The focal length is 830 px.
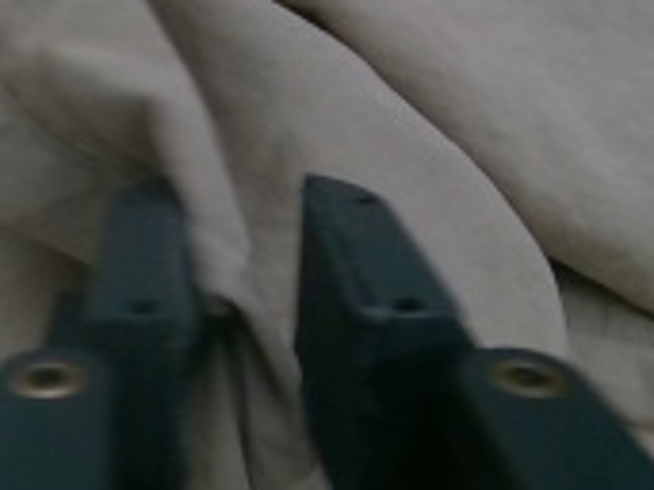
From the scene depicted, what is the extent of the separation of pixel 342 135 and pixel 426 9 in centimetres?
4.9

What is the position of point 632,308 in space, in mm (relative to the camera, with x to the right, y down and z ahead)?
(67, 14, 206)

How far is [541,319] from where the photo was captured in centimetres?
16.3

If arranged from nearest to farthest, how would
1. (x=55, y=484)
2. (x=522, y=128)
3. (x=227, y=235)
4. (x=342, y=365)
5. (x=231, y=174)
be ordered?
(x=55, y=484) < (x=342, y=365) < (x=227, y=235) < (x=231, y=174) < (x=522, y=128)

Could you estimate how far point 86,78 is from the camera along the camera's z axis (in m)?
0.114

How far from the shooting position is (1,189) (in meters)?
0.128

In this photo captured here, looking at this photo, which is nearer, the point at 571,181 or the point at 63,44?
the point at 63,44

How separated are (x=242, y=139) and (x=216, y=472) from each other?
0.192 feet

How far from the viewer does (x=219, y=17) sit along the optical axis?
0.143 m

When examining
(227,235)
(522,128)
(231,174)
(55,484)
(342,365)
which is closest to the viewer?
(55,484)

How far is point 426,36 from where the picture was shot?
0.576 feet

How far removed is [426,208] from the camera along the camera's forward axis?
150 mm

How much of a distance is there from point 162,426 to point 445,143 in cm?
10.1

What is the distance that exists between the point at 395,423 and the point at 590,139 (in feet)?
0.411

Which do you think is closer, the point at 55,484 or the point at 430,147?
the point at 55,484

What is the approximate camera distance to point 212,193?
11.0cm

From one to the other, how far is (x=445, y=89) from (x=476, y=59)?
12 millimetres

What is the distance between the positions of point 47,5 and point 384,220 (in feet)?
0.218

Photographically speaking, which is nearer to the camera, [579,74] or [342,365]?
[342,365]

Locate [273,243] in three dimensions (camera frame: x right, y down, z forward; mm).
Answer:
(-9, 0, 133)

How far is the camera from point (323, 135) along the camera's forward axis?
0.466ft

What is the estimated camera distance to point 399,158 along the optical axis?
15.1 centimetres

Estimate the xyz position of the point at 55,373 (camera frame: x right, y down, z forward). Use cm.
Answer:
(-2.3, 1.1, 6.9)
